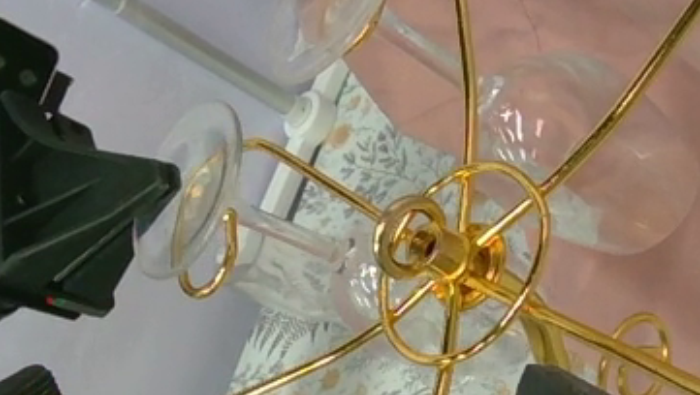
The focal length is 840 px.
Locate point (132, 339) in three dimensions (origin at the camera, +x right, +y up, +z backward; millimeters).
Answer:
(-219, -143, -820)

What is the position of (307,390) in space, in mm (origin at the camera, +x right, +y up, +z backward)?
(-40, -175, -748)

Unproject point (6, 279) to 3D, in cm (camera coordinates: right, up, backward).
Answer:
(-14.2, -3.4, -33.4)

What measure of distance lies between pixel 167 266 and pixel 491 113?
0.136 m

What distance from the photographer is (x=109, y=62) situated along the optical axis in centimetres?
79.9

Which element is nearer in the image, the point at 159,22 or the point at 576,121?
the point at 576,121

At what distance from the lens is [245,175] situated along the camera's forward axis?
908 millimetres

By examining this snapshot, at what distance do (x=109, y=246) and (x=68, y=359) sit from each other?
0.503 m

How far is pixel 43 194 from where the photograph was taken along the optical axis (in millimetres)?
351

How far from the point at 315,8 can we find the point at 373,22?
3.3 cm

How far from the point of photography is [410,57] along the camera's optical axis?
2.036 ft

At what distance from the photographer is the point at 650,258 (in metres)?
0.486

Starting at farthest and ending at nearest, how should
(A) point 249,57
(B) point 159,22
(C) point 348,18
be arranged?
(A) point 249,57, (B) point 159,22, (C) point 348,18

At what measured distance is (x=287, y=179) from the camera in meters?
0.899

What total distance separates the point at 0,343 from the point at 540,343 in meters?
0.635

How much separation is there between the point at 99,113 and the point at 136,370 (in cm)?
25.7

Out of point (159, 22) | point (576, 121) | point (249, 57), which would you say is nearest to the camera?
point (576, 121)

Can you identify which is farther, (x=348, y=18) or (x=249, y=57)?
(x=249, y=57)

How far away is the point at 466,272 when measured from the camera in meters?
0.217

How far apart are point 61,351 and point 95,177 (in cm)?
50.0

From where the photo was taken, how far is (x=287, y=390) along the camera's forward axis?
0.768m

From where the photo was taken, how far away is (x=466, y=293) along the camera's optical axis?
220mm
